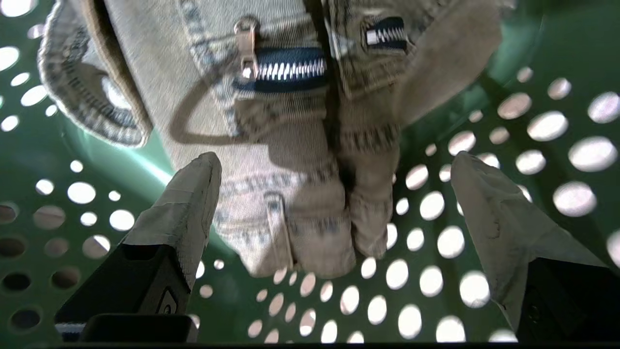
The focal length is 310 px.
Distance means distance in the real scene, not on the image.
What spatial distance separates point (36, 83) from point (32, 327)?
0.545ft

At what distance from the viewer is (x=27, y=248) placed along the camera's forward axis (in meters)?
0.22

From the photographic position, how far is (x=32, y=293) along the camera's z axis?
0.691ft

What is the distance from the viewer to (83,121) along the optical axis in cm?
21.2

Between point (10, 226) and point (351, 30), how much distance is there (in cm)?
26.8

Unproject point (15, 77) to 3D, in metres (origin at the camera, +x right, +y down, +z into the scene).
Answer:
(-0.206, -0.070, 0.210)

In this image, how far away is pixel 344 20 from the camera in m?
0.14

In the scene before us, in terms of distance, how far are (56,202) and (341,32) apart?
0.839ft

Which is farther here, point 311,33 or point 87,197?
point 87,197

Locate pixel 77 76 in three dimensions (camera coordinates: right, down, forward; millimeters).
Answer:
(-162, -70, 208)

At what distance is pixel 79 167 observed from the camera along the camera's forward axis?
0.26 meters

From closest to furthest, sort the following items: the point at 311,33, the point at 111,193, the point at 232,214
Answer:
the point at 311,33 → the point at 232,214 → the point at 111,193

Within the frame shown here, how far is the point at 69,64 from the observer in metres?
0.20

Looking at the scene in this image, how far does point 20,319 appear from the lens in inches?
7.90

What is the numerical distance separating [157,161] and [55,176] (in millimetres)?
79

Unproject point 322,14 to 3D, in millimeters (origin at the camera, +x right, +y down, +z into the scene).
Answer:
(3, -75, 140)

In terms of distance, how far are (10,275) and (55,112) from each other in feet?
0.39

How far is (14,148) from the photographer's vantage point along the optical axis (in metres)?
0.23

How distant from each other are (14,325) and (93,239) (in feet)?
0.23

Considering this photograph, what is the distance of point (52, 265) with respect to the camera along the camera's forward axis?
0.740 ft

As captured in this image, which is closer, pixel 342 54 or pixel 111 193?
pixel 342 54

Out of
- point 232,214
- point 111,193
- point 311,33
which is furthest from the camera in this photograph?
point 111,193

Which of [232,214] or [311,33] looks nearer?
[311,33]
